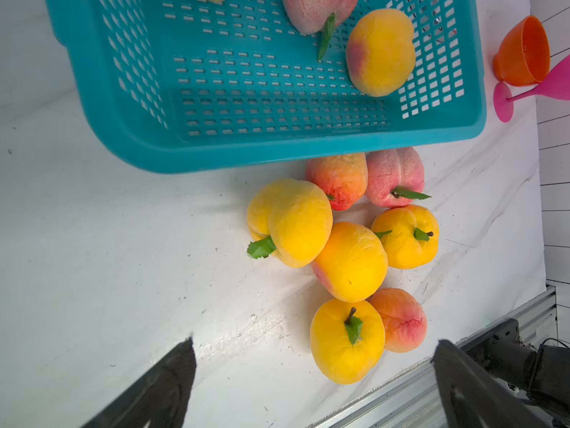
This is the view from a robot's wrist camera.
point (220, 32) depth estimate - 245 mm
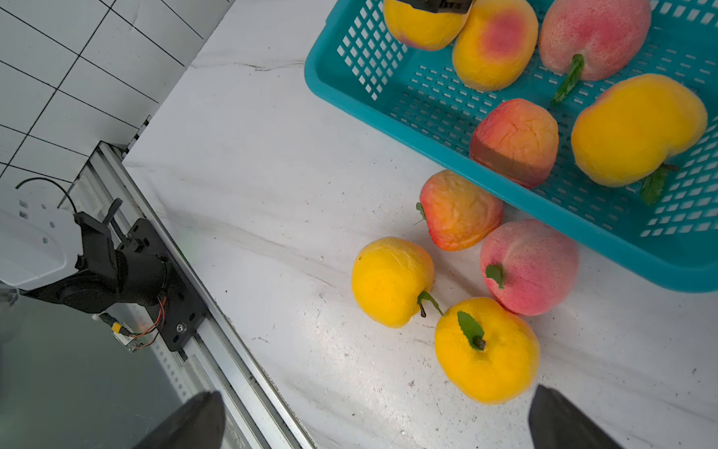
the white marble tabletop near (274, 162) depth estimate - 446 mm
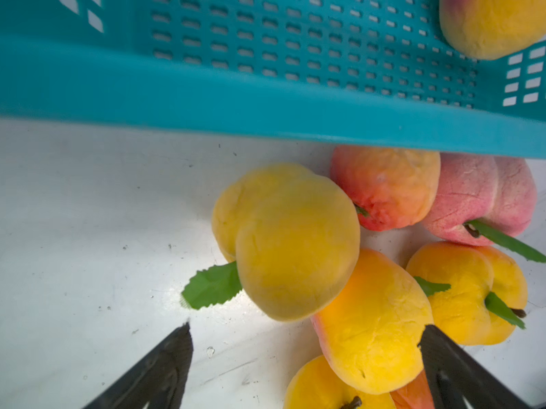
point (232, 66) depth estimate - 145 mm
